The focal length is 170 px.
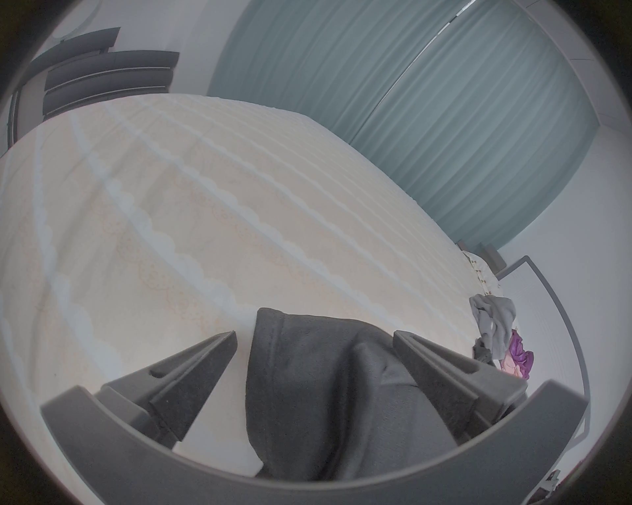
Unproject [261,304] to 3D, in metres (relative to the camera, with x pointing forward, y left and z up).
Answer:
(0.114, 0.038, -0.036)

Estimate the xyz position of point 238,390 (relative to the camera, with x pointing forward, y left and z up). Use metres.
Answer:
(0.074, 0.043, -0.077)

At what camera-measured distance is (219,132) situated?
22.8 centimetres

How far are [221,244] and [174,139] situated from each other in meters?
0.19

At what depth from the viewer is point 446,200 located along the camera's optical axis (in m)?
1.15

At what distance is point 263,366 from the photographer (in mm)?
83

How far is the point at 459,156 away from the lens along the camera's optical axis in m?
0.93

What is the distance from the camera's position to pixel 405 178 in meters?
1.20

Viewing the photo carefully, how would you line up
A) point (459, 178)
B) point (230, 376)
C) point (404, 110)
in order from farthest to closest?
point (459, 178), point (404, 110), point (230, 376)

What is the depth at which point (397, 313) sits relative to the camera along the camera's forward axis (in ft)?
0.61

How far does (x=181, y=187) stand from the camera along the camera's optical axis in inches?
5.11

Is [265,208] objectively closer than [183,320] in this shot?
No

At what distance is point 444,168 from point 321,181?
1.33 m

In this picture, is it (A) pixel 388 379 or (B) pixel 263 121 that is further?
(B) pixel 263 121

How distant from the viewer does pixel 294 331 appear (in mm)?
103

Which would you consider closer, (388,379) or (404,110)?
(388,379)

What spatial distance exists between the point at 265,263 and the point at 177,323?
0.253ft

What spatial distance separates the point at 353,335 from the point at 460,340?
11.75 inches

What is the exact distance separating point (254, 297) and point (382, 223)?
307 mm

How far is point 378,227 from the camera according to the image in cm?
31.0

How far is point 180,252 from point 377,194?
1.633ft

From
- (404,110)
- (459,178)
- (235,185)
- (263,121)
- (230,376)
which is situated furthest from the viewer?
(459,178)

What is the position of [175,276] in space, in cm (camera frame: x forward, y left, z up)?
(9.1, 9.0, -1.6)
